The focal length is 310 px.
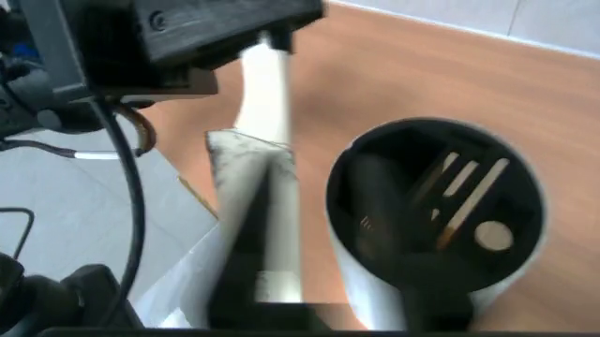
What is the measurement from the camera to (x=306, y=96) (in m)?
0.666

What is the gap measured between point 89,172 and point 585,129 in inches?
49.41

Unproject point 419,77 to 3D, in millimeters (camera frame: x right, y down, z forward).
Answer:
(242, -181, 612)

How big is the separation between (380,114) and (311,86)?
0.600ft

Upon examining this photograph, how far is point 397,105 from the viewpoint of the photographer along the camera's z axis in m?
0.580

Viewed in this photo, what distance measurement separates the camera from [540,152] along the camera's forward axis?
44.7cm

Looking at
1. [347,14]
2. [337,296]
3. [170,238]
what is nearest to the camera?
[337,296]

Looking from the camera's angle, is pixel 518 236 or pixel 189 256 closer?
pixel 518 236

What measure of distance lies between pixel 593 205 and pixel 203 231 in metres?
1.318

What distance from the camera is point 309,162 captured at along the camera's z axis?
0.546 metres

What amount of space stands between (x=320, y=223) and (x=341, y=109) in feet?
0.841

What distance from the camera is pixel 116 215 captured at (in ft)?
3.672

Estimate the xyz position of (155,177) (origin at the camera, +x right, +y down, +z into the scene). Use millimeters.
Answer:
(-526, 37, 1117)

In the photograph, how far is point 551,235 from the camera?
0.377 m

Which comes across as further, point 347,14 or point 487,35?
point 347,14

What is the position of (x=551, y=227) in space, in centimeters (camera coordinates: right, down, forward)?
(31.9, 7.6, 38.2)

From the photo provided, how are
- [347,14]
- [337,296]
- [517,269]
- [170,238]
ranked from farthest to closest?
1. [170,238]
2. [347,14]
3. [337,296]
4. [517,269]

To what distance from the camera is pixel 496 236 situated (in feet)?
0.641

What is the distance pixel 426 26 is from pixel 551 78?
29.0cm

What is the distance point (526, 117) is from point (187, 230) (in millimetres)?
1255

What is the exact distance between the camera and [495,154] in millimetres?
226

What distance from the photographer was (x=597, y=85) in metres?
0.492

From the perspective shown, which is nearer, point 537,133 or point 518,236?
point 518,236
